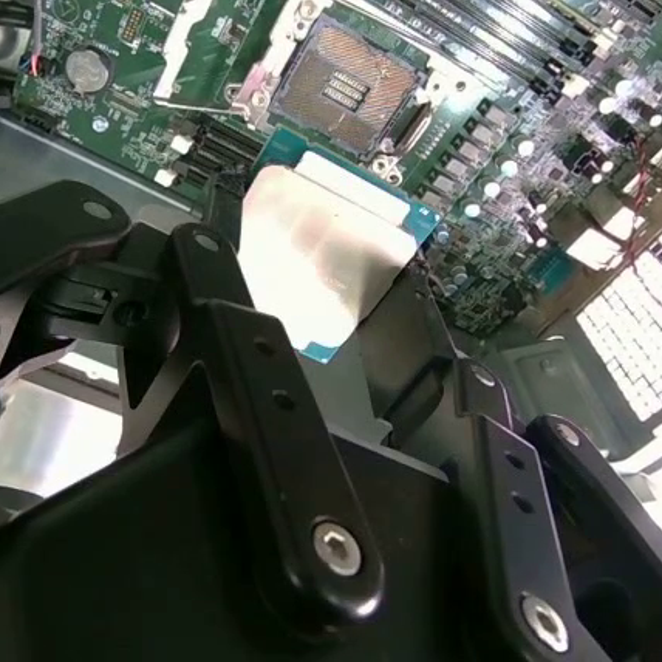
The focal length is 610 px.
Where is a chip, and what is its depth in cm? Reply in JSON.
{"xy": [344, 88], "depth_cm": 29.3}
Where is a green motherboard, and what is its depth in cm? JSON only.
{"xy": [487, 62], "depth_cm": 28.5}
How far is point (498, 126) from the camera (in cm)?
30.2
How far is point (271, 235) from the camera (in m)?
0.14
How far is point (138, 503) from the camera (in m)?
0.07
